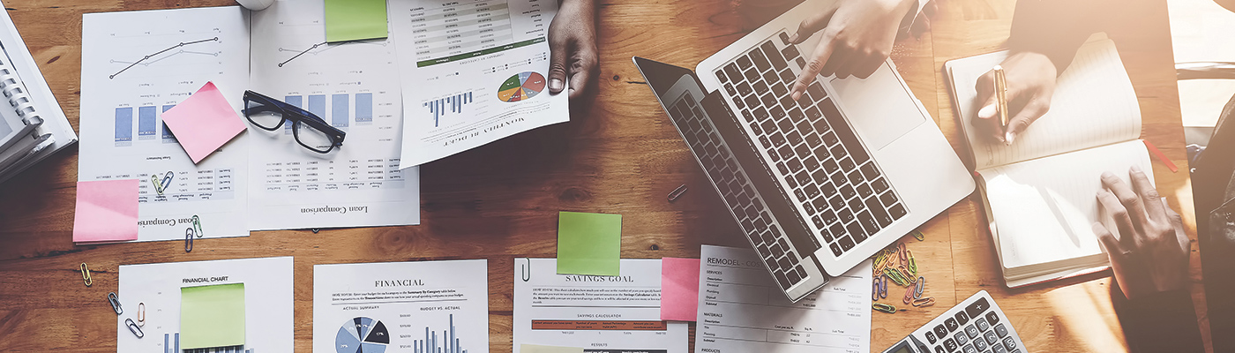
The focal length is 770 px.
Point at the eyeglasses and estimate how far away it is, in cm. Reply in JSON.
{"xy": [299, 120], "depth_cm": 95.7}
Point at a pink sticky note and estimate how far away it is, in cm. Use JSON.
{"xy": [203, 123], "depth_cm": 96.3}
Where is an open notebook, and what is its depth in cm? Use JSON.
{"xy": [1055, 163], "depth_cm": 93.0}
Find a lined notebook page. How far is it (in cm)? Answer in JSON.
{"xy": [1071, 112], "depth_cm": 93.0}
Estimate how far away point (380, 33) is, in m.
0.972
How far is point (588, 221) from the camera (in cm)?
94.9
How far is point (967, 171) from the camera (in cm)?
92.9
